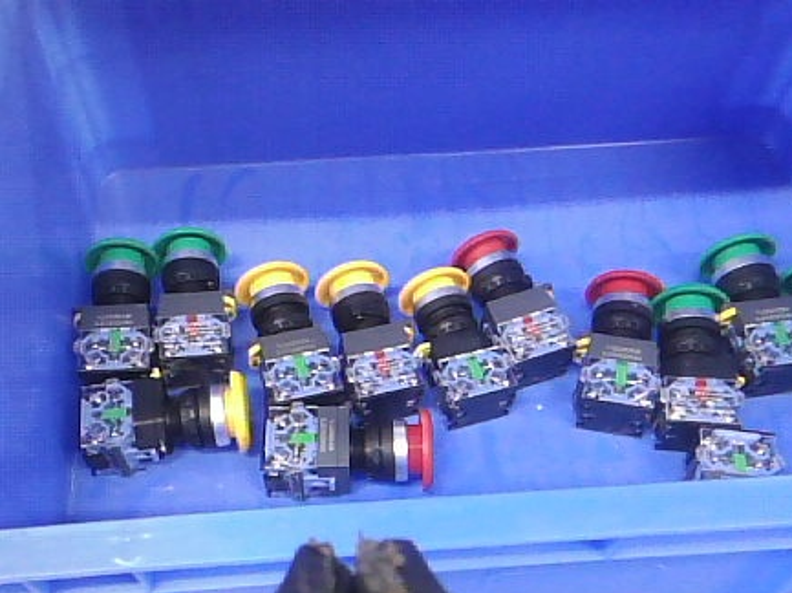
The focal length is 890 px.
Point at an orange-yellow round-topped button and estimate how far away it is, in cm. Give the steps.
Position in the image: (278, 273)
Opposite edges: (234, 290), (307, 271)
Size in pixels = sqrt((307 - 234)**2 + (290 - 271)**2) = 75 px
Physical size ~ 3.8 cm
Depth = focal length * physical size / size in pixels = 890 * 3.8 / 75 = 45.1 cm
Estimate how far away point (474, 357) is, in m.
0.424
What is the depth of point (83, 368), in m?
0.418
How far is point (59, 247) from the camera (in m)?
0.431
